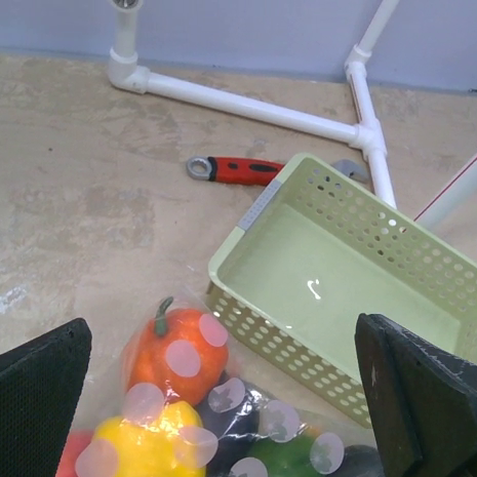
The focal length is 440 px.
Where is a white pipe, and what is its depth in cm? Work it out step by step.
Location: (165, 86)
Edge pixels: (148, 81), (357, 135)
Apparent size = √((357 − 148)² + (135 − 81)²) = 216 px
Physical size ≈ 29.9 cm
Depth = focal length × physical size ÷ apparent size = 440 × 29.9 ÷ 216 = 60.9 cm
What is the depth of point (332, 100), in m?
0.71
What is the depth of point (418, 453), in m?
0.10
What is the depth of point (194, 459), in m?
0.25
